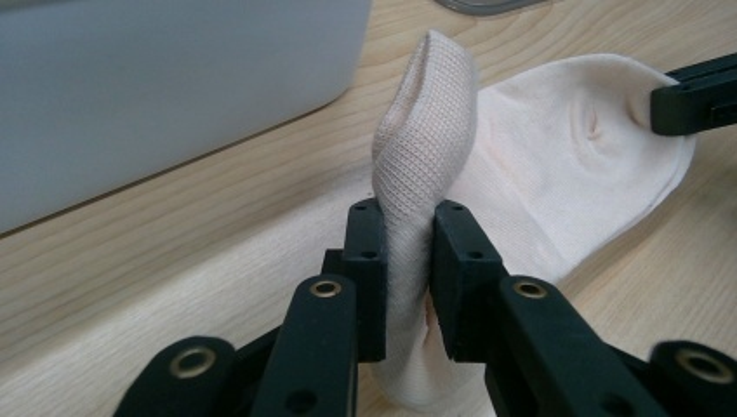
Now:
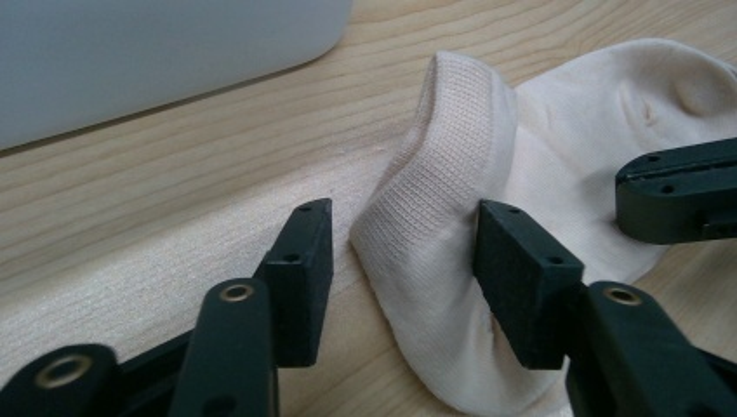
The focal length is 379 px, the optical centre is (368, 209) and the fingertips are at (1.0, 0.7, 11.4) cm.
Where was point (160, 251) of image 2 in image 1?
[230, 262]
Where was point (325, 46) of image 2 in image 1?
[340, 88]
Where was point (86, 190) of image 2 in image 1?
[169, 218]
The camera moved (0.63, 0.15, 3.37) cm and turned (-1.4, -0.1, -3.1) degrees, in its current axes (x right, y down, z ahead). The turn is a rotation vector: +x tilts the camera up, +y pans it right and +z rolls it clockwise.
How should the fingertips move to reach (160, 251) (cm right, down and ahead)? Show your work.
In image 1: (230, 262)
Lens distortion: small
Corrected for the turn = (230, 262) rotated by (1.4, 0.1, 3.1) degrees = (229, 245)
Disparity in x = 229 - 160 = 69 px
Pixels from centre = 229 - 368 = -139 px
Depth = (focal length · move right - pixels from centre · move ahead) / disparity = (379 · 0.63 - (-139) · 3.37) / 69 = (238.77 - (-468.43)) / 69 = 707.2 / 69 = 10.2 cm
Right of the camera = (x - centre x) · depth / focal length = (160 - 368) · 10.2 / 379 = -5.6 cm
Down from the camera = (y - centre y) · depth / focal length = (251 - 209) · 10.2 / 379 = 1.1 cm
From the fingertips = (right, down, depth) - fingertips = (-5.6, 1.1, 10.2) - (1.0, 0.7, 11.4) = (-6.6, 0.4, -1.2) cm
Between the fingers? no
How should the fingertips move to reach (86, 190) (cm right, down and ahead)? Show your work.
In image 1: (169, 218)
Lens distortion: small
Corrected for the turn = (169, 218) rotated by (1.4, 0.1, 3.1) degrees = (170, 198)
Disparity in x = 170 - 86 = 84 px
Pixels from centre = 170 - 368 = -198 px
Depth = (focal length · move right - pixels from centre · move ahead) / disparity = (379 · 0.63 - (-198) · 3.37) / 84 = (238.77 - (-667.26)) / 84 = 906.03 / 84 = 10.8 cm
Right of the camera ≈ -8.2 cm
Down from the camera ≈ -0.5 cm
From the fingertips = (right, down, depth) - fingertips = (-8.2, -0.5, 10.8) - (1.0, 0.7, 11.4) = (-9.2, -1.2, -0.6) cm
Between the fingers? no
